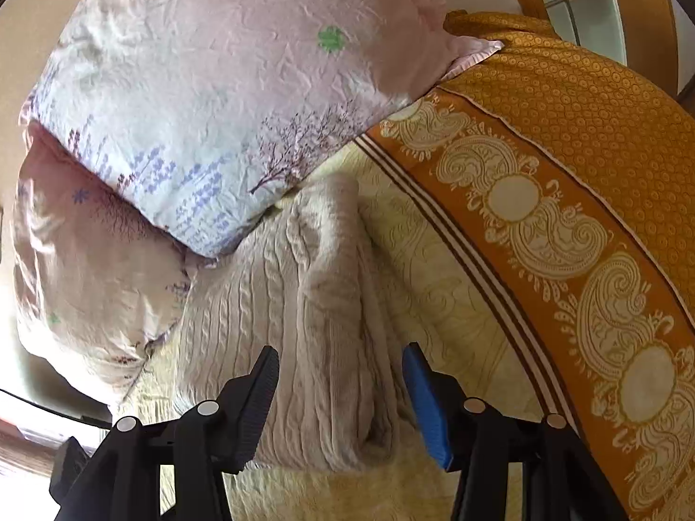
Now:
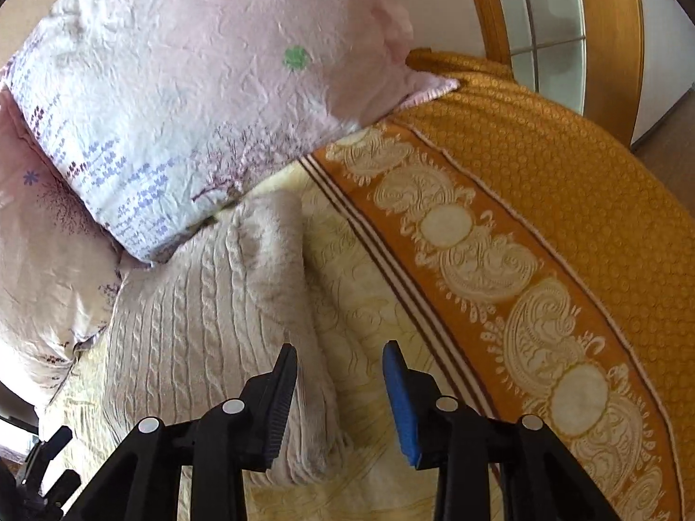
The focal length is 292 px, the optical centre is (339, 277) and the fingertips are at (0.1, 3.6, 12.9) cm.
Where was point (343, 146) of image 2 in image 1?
[397, 122]
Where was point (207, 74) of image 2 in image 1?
[242, 69]
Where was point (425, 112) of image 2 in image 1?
[474, 78]
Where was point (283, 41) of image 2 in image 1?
[313, 24]
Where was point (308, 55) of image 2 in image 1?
[343, 34]
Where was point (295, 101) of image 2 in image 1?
[339, 82]
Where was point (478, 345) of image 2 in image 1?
[552, 326]
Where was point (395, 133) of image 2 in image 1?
[448, 103]
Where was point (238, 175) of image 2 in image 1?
[294, 163]
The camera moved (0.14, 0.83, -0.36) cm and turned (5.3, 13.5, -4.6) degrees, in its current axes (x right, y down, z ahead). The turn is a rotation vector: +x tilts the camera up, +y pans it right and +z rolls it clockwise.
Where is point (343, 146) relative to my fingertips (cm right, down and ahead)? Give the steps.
Same point in image 1: (397, 122)
Lens distortion: too large to triangulate
Depth ≈ 26.3 cm
Right of the camera ≈ 0.3 cm
Down from the camera ≈ -12.7 cm
From the fingertips = (right, down, depth) - fingertips = (0.3, -12.7, 26.3) - (0.1, 3.6, 12.9) = (0.2, -16.3, 13.4) cm
Between the fingers? no
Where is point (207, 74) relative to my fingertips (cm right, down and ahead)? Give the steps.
Same point in image 1: (242, 69)
Lens distortion: too large to triangulate
Depth ≈ 17.4 cm
Right of the camera ≈ -10.7 cm
Down from the camera ≈ -16.4 cm
From the fingertips = (right, down, depth) - fingertips = (-10.7, -16.4, 17.4) - (0.1, 3.6, 12.9) = (-10.8, -20.0, 4.5) cm
Between the fingers? no
